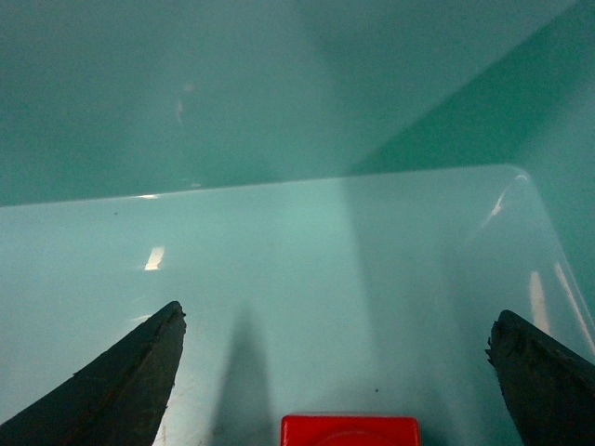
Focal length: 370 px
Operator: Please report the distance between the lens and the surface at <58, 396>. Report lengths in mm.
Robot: Approximately 65 mm.
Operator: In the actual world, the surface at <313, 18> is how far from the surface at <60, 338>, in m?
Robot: Around 0.127 m.
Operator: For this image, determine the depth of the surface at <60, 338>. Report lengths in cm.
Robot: Roughly 12.5 cm from the viewpoint.
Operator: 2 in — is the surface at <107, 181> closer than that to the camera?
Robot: No.
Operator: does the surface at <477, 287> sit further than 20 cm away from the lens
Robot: No.
